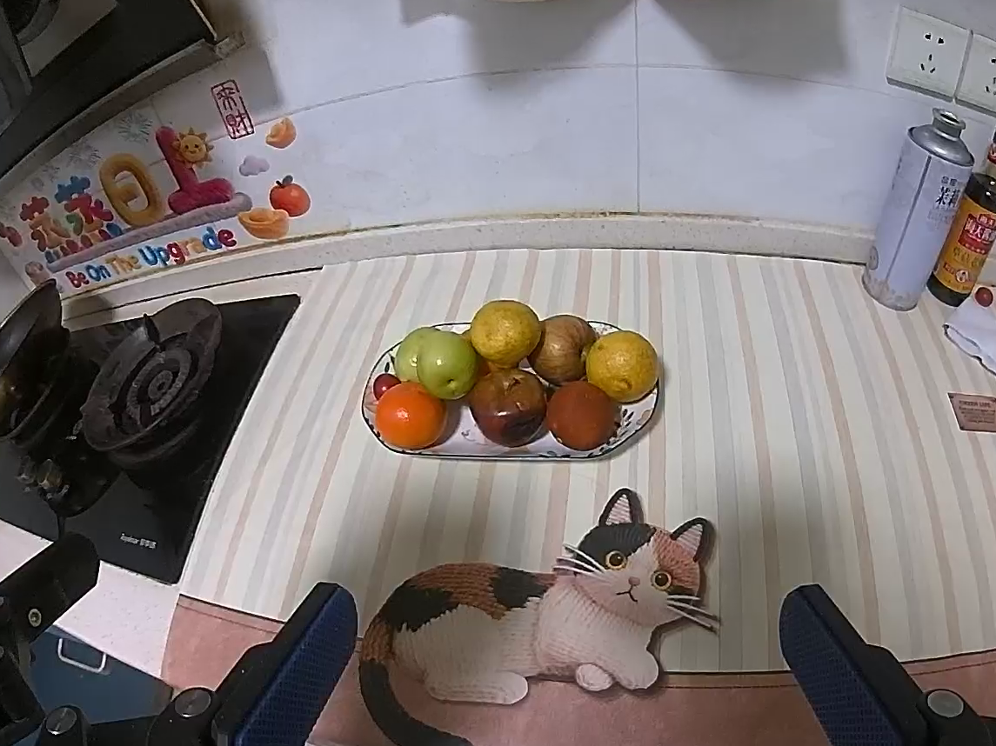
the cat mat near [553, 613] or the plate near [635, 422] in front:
The cat mat.
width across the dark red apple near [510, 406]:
61 mm.
